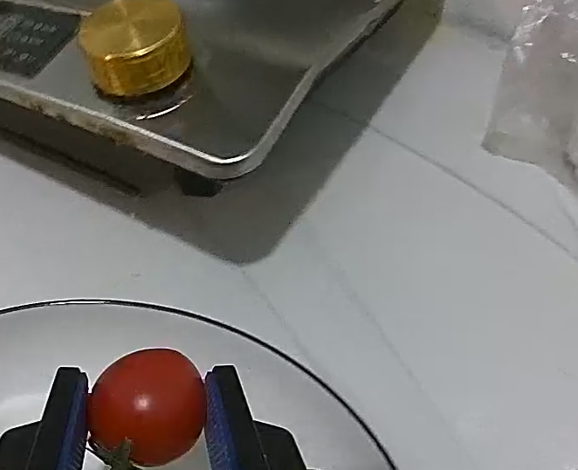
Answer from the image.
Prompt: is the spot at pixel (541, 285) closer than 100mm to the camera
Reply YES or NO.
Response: NO.

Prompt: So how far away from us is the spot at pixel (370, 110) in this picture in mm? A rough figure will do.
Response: ~336mm.

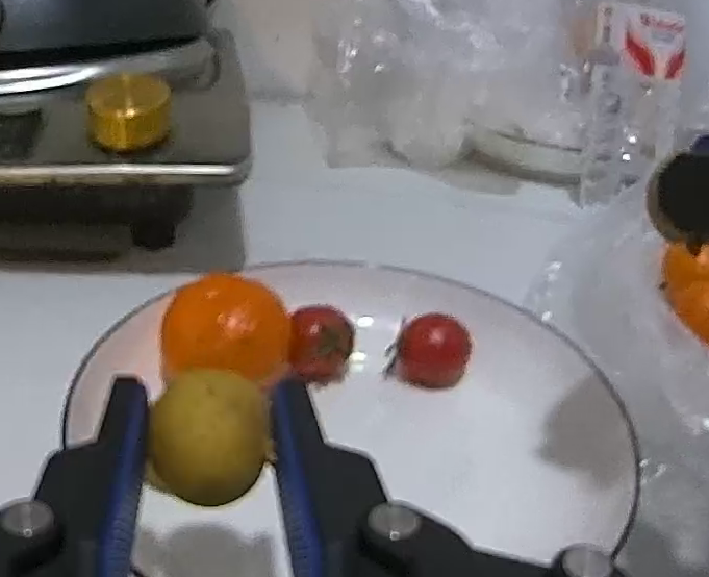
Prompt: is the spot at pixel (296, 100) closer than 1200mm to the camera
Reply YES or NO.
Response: YES.

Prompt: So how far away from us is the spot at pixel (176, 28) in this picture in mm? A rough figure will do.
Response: ~432mm.

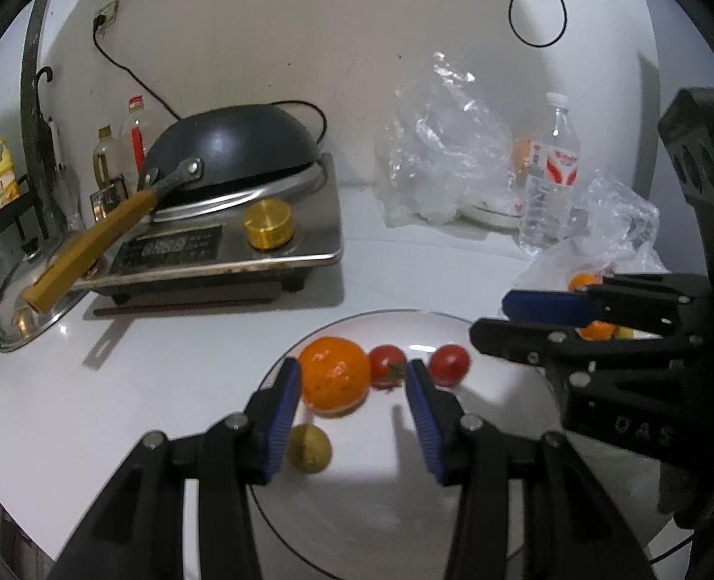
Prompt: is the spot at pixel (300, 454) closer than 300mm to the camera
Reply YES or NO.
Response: YES.

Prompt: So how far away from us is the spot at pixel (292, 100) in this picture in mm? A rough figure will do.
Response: ~498mm.

